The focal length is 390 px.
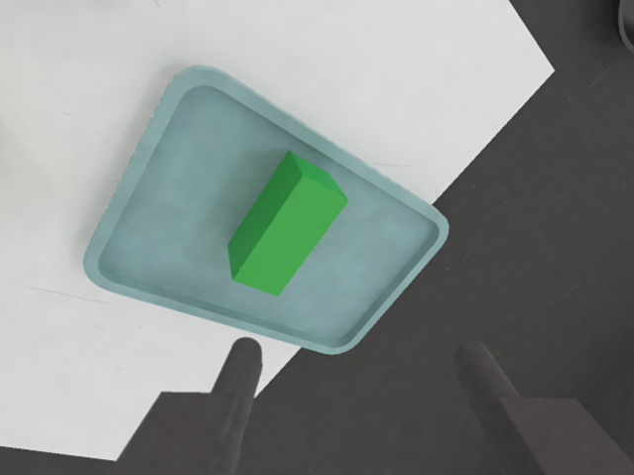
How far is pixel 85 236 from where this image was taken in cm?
24.7

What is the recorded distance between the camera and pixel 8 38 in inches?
7.35

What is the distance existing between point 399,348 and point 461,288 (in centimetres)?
8.7

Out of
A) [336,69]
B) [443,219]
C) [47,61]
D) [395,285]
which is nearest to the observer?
[47,61]

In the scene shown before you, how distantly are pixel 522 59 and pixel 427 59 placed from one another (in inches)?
2.78

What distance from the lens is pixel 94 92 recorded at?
0.679 ft

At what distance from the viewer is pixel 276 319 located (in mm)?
321

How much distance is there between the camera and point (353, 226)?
0.956 ft

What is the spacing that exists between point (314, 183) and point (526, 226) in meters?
0.227

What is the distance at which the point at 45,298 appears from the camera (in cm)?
26.2

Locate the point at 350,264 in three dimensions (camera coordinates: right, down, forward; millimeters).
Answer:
(27, 22, 310)

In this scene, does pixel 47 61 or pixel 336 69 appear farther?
pixel 336 69

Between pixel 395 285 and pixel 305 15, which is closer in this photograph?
pixel 305 15

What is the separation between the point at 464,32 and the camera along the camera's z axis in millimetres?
239

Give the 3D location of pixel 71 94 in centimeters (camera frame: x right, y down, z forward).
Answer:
(-12.7, -7.4, 20.5)

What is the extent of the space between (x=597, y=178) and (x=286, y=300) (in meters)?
0.289

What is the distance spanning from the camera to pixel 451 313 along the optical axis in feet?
1.252
